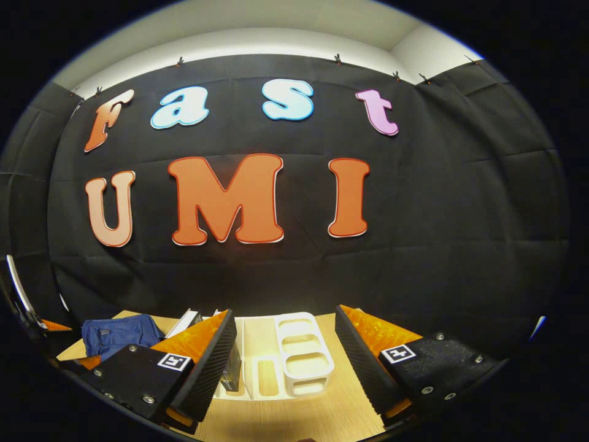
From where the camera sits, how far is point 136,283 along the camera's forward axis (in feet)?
1.720

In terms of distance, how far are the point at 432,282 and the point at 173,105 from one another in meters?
1.334

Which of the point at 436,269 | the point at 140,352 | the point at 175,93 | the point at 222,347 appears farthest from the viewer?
the point at 436,269

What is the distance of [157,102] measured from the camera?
1.512 ft

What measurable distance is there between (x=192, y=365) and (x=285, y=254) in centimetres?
57.3

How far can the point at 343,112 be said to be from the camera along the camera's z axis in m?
0.643

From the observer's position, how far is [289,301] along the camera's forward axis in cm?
66.7

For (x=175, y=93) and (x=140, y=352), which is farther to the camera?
(x=175, y=93)

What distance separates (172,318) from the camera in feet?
1.929

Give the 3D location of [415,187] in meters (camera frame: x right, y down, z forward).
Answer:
(0.525, -0.166, 0.729)

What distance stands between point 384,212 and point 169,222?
2.528 feet

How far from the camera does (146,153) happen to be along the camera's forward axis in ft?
1.560

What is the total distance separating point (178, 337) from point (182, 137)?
0.642 m

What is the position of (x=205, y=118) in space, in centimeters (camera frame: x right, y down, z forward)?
(-28.4, -38.8, 52.1)

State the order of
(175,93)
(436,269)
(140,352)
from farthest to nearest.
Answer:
(436,269) > (175,93) > (140,352)

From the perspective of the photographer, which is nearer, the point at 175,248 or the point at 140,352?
the point at 140,352

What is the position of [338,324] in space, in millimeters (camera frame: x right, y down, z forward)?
(35, 86, 126)

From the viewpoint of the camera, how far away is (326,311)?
28.10 inches

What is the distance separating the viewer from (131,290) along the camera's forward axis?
51.8 cm

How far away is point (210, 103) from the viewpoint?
0.520 meters

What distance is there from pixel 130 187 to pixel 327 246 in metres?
0.713

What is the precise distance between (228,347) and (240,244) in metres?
0.504
